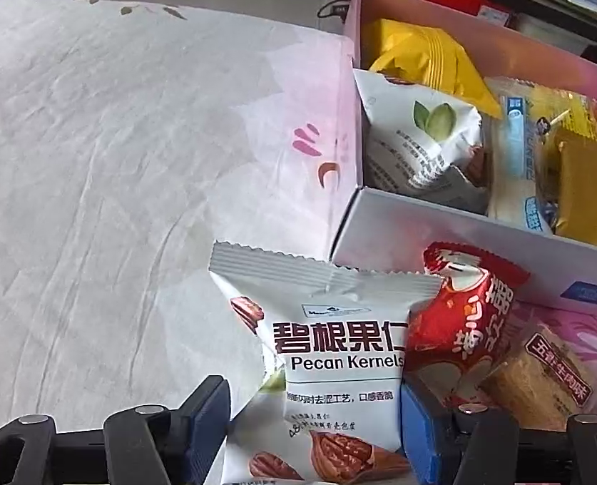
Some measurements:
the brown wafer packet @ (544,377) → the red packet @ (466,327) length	1.6 in.
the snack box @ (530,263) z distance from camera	8.0 in.
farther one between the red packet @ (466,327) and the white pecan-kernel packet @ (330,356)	The red packet.
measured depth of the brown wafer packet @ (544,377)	7.2 in.
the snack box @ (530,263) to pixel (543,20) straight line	41.3 in.
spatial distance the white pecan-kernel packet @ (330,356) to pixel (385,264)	3.2 in.
